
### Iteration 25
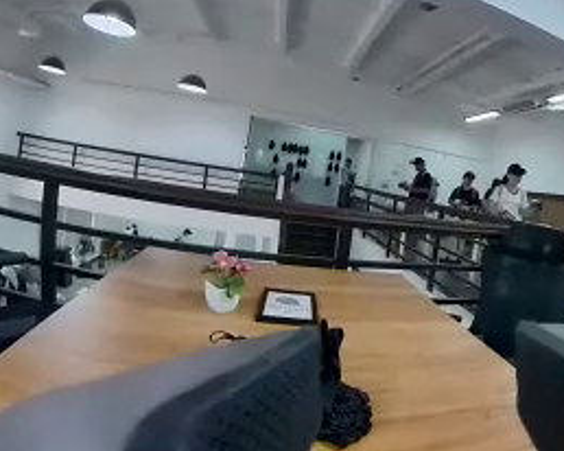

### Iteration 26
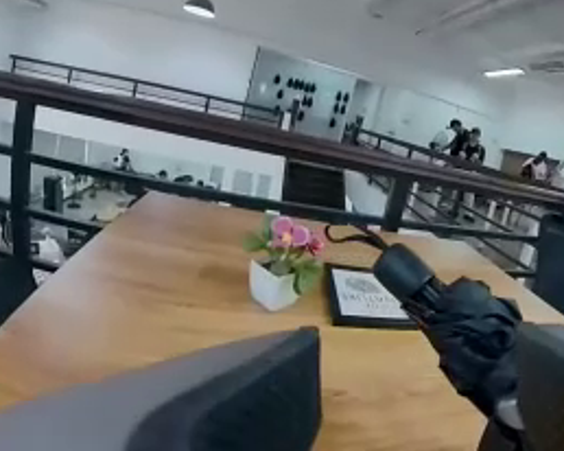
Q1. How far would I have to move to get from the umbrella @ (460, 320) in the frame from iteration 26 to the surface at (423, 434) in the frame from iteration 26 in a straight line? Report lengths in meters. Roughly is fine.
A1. Roughly 0.2 metres.

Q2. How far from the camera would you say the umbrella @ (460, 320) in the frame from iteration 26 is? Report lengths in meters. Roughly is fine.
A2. It's about 0.2 metres away.

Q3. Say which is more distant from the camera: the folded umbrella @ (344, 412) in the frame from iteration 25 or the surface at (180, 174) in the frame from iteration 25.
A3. The surface at (180, 174) in the frame from iteration 25 sits farther back.

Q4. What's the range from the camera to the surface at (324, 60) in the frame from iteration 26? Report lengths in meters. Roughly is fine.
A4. 5.5 metres.

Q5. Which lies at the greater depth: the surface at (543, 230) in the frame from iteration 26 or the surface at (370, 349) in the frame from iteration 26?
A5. The surface at (543, 230) in the frame from iteration 26 is the more distant one.

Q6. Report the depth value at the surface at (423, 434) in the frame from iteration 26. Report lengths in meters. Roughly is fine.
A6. The depth is 0.3 metres.

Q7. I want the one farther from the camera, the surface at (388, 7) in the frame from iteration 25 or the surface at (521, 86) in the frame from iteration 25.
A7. The surface at (521, 86) in the frame from iteration 25, I'd say.

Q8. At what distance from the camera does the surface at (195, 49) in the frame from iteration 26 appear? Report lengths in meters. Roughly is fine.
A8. It's 5.7 metres away.

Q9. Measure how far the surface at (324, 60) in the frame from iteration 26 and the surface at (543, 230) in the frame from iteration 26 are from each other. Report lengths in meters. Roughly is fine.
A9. Somewhere around 5.3 metres.

